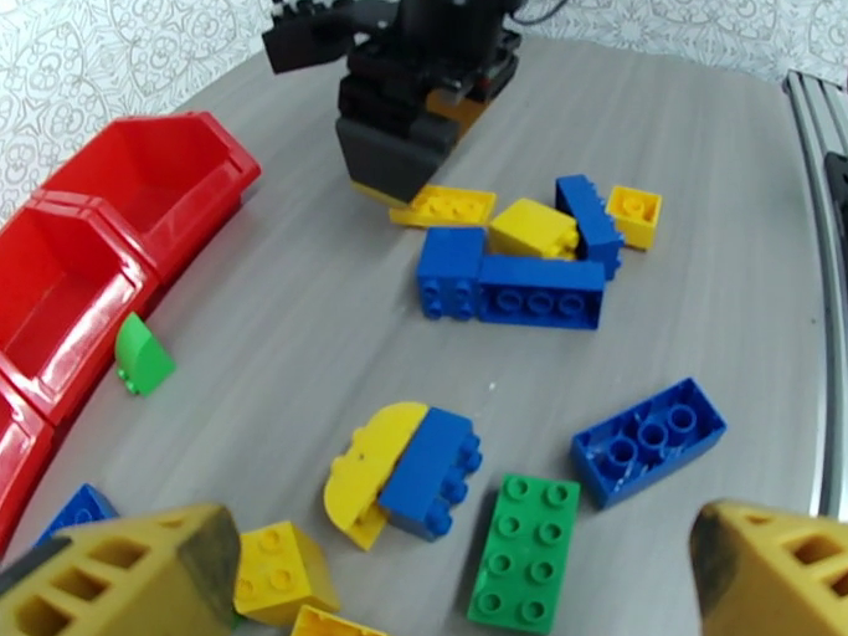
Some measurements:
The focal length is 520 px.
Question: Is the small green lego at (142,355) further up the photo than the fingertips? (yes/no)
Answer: Yes.

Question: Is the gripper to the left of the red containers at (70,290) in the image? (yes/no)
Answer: No.

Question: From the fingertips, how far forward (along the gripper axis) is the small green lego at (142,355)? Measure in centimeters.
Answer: 15.4 centimeters.

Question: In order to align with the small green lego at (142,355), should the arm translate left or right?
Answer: Left.

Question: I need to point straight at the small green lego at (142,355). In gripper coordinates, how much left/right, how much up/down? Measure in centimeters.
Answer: Left: 18.1 centimeters; down: 6.7 centimeters.

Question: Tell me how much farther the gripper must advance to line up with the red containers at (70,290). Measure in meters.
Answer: 0.246 meters.

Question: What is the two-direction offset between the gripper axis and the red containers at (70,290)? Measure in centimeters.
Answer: Left: 32.2 centimeters; down: 7.1 centimeters.

